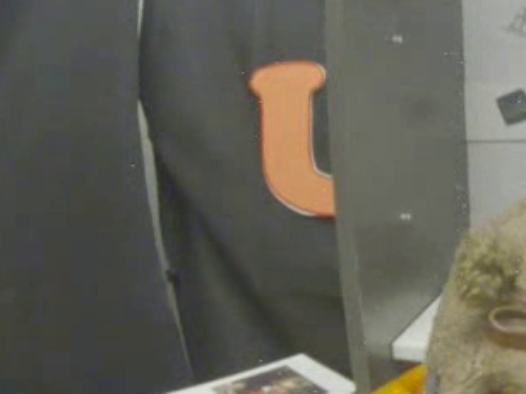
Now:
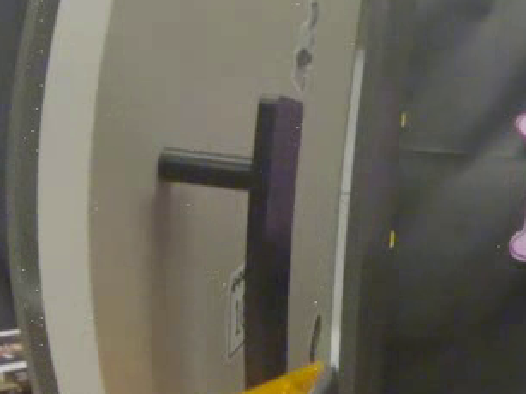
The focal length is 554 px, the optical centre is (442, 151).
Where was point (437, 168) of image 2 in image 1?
out of view
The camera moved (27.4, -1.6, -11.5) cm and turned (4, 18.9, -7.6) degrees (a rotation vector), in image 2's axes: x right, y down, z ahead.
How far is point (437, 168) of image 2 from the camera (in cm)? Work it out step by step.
In image 1: out of view, so can't triangulate
Depth ~ 101.1 cm
